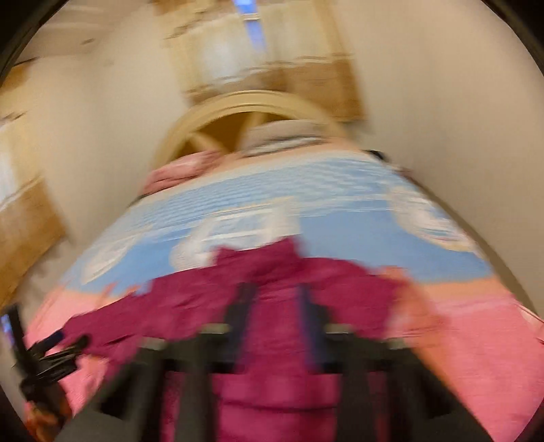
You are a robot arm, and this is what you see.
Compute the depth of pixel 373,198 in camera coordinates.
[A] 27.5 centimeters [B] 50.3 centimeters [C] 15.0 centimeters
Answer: [B]
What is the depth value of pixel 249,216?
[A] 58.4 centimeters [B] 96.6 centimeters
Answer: [A]
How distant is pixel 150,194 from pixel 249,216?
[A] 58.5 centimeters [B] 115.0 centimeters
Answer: [B]
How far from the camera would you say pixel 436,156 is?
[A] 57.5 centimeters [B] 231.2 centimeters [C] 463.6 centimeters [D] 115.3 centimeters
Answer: [D]
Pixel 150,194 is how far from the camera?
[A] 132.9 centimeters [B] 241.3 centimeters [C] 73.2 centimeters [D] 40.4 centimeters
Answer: [A]
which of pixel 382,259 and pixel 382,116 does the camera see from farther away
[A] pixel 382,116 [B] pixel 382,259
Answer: [A]
